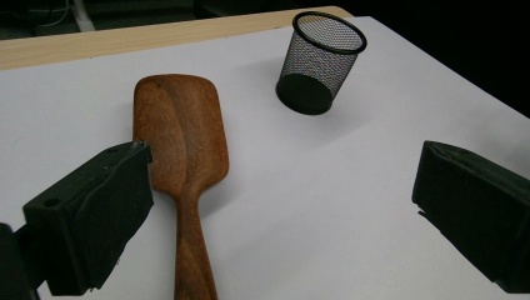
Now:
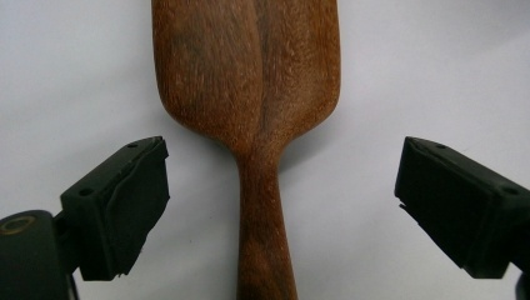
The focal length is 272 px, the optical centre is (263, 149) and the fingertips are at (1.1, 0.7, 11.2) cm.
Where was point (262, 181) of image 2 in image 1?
[188, 208]
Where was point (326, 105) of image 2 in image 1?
[221, 171]
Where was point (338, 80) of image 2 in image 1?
[226, 160]
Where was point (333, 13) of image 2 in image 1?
[221, 131]
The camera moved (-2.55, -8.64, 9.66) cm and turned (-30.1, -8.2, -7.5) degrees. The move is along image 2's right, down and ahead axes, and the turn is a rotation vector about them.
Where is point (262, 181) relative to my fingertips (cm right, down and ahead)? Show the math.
Same point in image 1: (188, 208)
Lens distortion: small
Without the rotation = (188, 208) rotated by (30.1, 8.2, 7.5) degrees = (230, 54)
Disparity in y = 54 - 181 = -127 px
Pixels from centre = 54 - 149 = -95 px
Depth = (focal length · move down - pixels from centre · move ahead) / disparity = (272 · (-8.64) - (-95) · 9.66) / (-127) = (-2350.08 - (-917.7)) / (-127) = -1432.38 / (-127) = 11.3 cm
Right of the camera = (x - centre x) · depth / focal length = (262 - 263) · 11.3 / 272 = 0.0 cm
Down from the camera = (y - centre y) · depth / focal length = (181 - 149) · 11.3 / 272 = 1.3 cm
From the fingertips = (right, down, depth) - fingertips = (0.0, 1.3, 11.3) - (1.1, 0.7, 11.2) = (-1.1, 0.6, 0.1) cm
Between the fingers? yes
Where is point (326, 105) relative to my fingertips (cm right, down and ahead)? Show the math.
Same point in image 1: (221, 171)
Lens distortion: small
Without the rotation = (221, 171) rotated by (30.1, 8.2, 7.5) degrees = (266, 16)
Disparity in y = 16 - 105 = -89 px
Pixels from centre = 16 - 149 = -133 px
Depth = (focal length · move down - pixels from centre · move ahead) / disparity = (272 · (-8.64) - (-133) · 9.66) / (-89) = (-2350.08 - (-1284.78)) / (-89) = -1065.3 / (-89) = 12.0 cm
Right of the camera = (x - centre x) · depth / focal length = (326 - 263) · 12.0 / 272 = 2.8 cm
Down from the camera = (y - centre y) · depth / focal length = (105 - 149) · 12.0 / 272 = -1.9 cm
From the fingertips = (right, down, depth) - fingertips = (2.8, -1.9, 12.0) - (1.1, 0.7, 11.2) = (1.7, -2.6, 0.8) cm
Between the fingers? no
